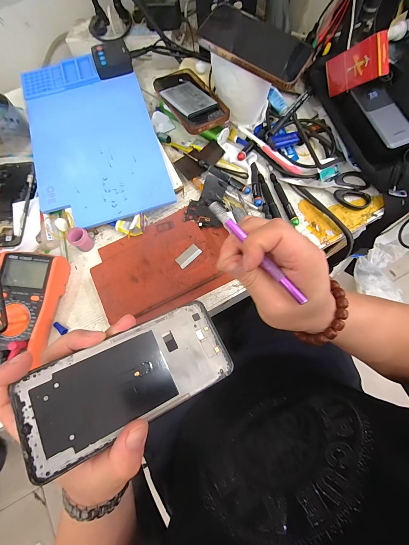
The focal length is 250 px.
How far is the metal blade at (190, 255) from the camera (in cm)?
37.7
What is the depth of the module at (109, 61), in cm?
50.3
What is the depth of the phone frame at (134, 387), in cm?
20.6
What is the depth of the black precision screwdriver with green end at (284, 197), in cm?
42.5
